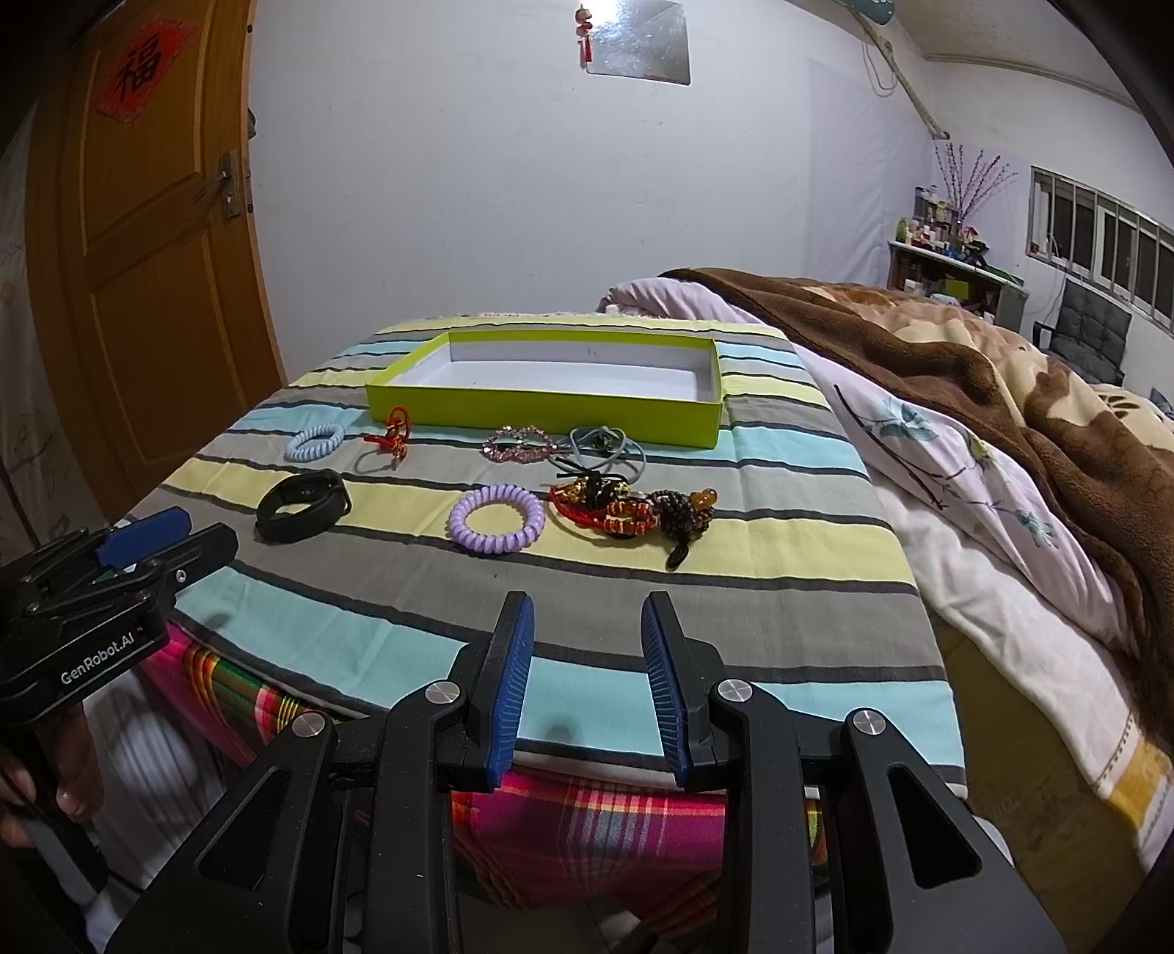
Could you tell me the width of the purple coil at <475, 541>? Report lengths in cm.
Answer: 5.2 centimeters
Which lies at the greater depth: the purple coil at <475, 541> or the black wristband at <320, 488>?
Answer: The black wristband
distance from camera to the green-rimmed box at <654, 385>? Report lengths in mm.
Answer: 384 millimeters
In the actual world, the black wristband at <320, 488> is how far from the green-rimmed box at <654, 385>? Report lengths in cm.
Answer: 28.0 centimeters
